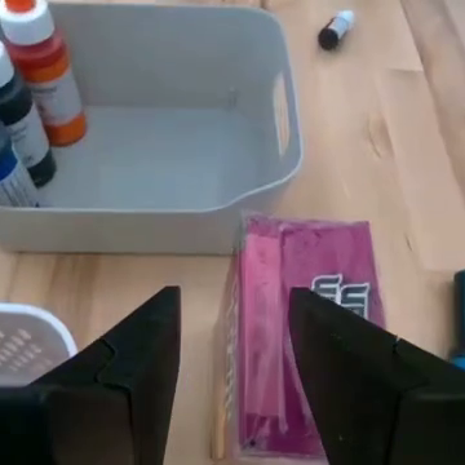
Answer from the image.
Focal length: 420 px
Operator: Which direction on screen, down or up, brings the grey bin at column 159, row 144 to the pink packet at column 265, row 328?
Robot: down
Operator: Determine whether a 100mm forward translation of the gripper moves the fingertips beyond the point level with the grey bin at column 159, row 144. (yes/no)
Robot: No
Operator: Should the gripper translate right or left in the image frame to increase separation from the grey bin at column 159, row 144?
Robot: right
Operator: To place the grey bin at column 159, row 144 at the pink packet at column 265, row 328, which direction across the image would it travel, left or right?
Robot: right
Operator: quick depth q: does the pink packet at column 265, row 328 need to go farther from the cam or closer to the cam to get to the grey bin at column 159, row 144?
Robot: farther
